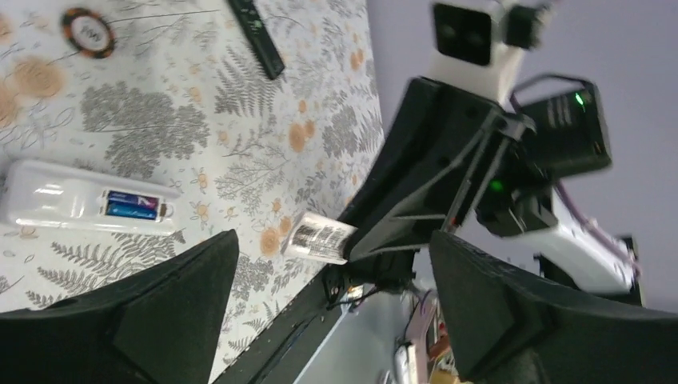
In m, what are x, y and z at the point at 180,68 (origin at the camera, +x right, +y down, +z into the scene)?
(-0.172, -0.136, 0.366)

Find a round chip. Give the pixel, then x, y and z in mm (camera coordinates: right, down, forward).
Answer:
[86, 33], at (-213, -136, 285)

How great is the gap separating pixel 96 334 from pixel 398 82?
0.853 meters

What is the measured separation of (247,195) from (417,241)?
0.285 m

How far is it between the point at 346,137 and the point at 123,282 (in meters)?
0.629

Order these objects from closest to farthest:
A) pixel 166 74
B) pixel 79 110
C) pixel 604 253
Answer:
pixel 79 110 < pixel 166 74 < pixel 604 253

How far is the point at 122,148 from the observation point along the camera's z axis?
0.313m

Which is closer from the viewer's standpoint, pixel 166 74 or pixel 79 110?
pixel 79 110

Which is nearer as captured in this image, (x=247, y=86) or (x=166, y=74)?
(x=166, y=74)

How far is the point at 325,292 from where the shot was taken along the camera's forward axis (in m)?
0.621

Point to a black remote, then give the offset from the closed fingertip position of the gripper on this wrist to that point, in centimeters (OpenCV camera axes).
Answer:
(257,36), offset (-10.8, -22.9, 30.2)

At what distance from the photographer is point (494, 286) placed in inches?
3.54

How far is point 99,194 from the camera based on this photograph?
276 millimetres

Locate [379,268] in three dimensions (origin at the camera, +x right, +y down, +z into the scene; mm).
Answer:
(71, 133, 628)

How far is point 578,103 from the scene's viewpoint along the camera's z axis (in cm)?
23.9

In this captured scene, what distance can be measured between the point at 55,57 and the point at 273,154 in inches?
10.60

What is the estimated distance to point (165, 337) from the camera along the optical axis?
0.086 metres

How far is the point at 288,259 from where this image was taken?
0.531m

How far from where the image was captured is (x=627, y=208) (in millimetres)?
706
